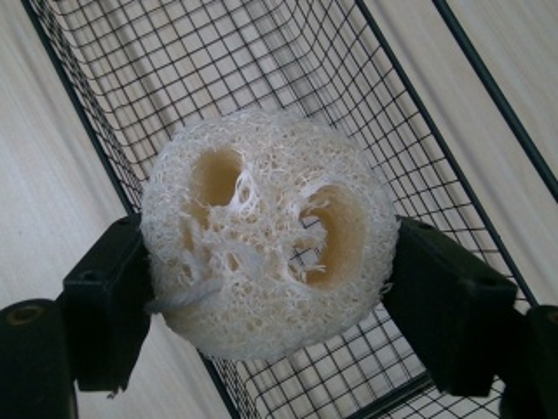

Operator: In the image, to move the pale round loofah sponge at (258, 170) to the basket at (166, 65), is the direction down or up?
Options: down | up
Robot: up
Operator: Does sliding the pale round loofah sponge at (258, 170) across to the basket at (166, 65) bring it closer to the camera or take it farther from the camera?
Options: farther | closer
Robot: farther
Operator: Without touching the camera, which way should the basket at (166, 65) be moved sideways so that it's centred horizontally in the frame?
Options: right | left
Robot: right
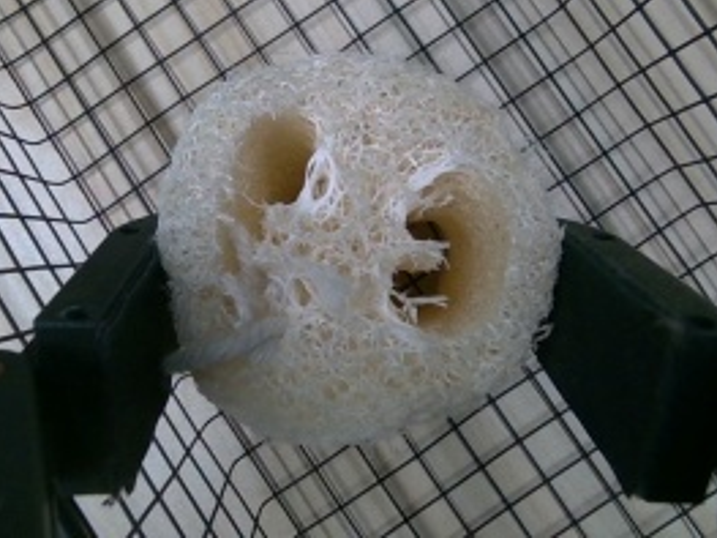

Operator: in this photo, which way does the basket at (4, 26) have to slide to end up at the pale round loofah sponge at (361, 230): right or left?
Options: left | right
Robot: right
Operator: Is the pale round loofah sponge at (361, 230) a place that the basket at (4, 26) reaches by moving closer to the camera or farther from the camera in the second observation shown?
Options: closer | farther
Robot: closer
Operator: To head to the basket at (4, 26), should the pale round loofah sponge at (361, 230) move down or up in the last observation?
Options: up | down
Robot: up
